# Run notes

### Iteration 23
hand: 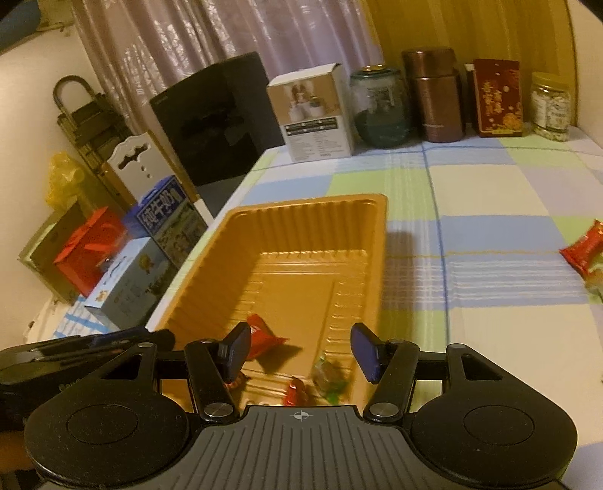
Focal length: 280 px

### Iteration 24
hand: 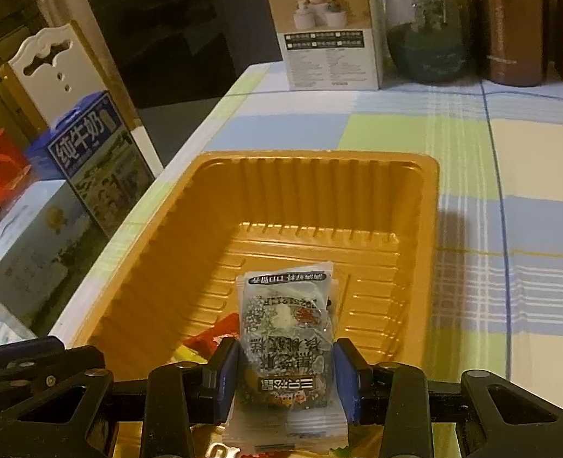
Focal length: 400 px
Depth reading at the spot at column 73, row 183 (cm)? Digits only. 76.3
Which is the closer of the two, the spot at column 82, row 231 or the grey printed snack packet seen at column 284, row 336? grey printed snack packet seen at column 284, row 336
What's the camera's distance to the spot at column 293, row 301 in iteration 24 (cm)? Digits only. 15.4
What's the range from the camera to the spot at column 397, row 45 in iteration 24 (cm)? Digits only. 51.4
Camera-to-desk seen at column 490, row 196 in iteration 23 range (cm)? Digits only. 33.6
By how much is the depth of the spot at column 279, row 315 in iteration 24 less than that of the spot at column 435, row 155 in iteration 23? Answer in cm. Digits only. 30.7
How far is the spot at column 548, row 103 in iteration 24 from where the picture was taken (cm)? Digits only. 43.5
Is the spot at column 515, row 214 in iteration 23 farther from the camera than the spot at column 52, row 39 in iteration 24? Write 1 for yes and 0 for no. 0
